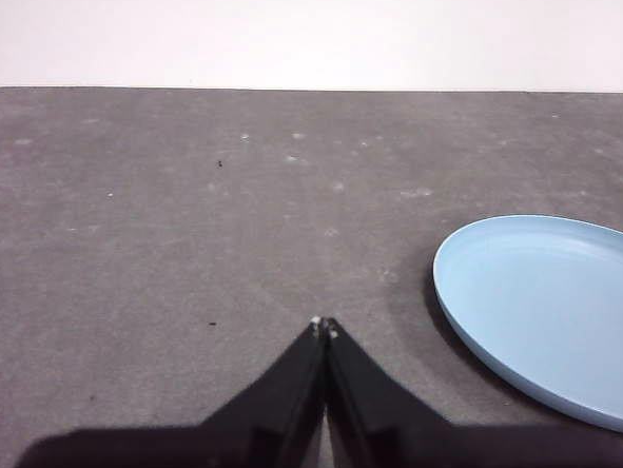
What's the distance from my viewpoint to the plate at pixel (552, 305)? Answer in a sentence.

It's 13.2 inches away.

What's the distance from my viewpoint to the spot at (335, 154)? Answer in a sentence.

It's 21.9 inches away.

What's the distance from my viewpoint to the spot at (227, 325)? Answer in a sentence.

It's 12.1 inches away.

